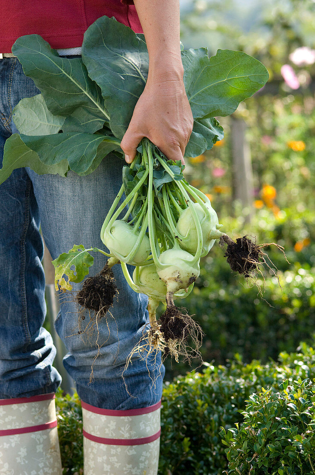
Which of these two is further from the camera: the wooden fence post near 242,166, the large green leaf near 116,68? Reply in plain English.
Between the wooden fence post near 242,166 and the large green leaf near 116,68, the more distant from the lens is the wooden fence post.
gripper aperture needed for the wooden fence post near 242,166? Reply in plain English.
Width-wise, the wooden fence post near 242,166 comes in at 9.1cm.
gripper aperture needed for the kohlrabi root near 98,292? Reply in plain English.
The true width of the kohlrabi root near 98,292 is 6.8cm.
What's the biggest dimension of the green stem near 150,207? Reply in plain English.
The overall length of the green stem near 150,207 works out to 18.3cm.
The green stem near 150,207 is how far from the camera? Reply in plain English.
From where the picture was taken, the green stem near 150,207 is about 99.8cm away.
